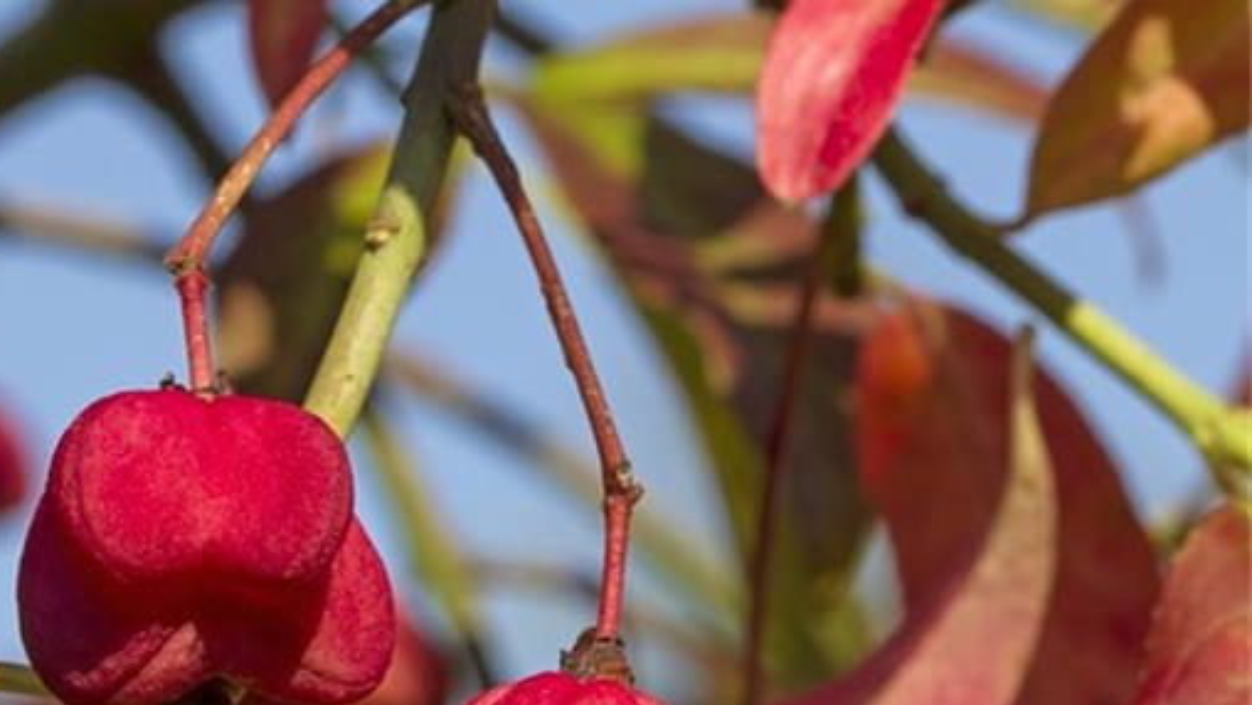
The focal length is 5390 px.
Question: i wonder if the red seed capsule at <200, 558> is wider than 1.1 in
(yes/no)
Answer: no

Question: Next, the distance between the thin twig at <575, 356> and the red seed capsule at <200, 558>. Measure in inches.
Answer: 0.7 in

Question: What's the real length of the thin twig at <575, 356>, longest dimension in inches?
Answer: 0.9 in

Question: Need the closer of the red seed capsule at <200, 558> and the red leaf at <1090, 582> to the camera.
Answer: the red seed capsule

